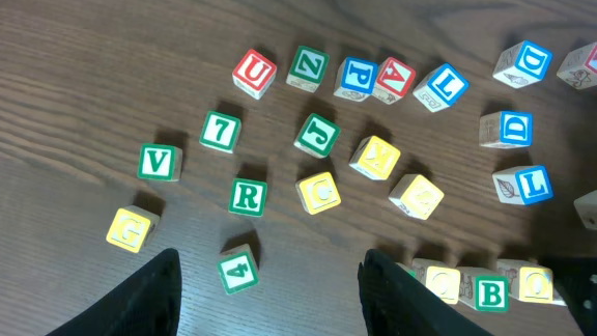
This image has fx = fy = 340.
(1) If the robot visits the green picture cube near (220, 133) first and then the blue-faced cube near (444, 85), which way does it travel between them, left or right?
(A) left (B) right
Solution: B
(2) Which direction word would mislead someone about where the green picture cube near (220, 133) is relative to the yellow cube near (317, 189), left or right?
(A) left (B) right
Solution: B
(3) If a tool must reach the blue-faced cube near (444, 85) from the side facing the yellow cube near (317, 189), is that right or left, from the camera's view?
(A) left (B) right
Solution: A
